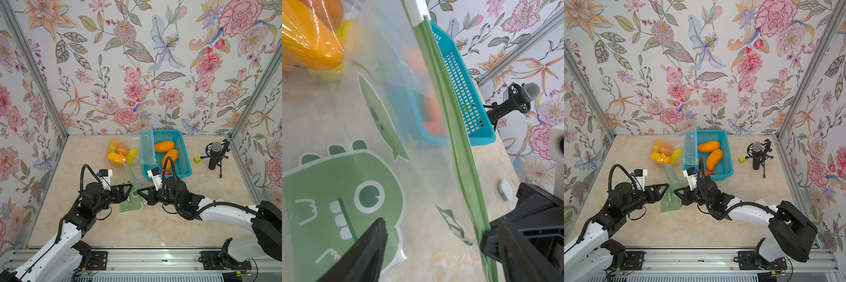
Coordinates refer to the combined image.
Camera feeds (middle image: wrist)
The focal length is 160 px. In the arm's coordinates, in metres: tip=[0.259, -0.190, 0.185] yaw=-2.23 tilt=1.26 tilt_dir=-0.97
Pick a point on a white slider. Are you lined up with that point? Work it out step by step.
White slider: at (415, 12)
Going straight down, the gripper lands at: (347, 249)
Offset right in the picture ≈ -0.064 m (measured parallel to the ground, though from here the point appears right of the landing spot)
Offset up in the picture ≈ 0.081 m
Picture right, in the arm's axes = (cos(yaw), sin(yaw)) = (cos(-2.23), sin(-2.23)) = (-0.612, -0.790)
Picture up, in the arm's axes = (-sin(yaw), cos(yaw)) = (0.790, -0.612)
Move = offset right * picture right + offset up * picture up = -0.064 * (-0.612, -0.790) + 0.081 * (0.790, -0.612) = (0.103, 0.001) m
Target = tip + move = (0.259, -0.190) + (0.103, 0.001) = (0.362, -0.189) m
Length of the move = sqrt(0.103^2 + 0.001^2) = 0.103 m
Lined up (within 0.02 m)? 0.103 >= 0.02, so no
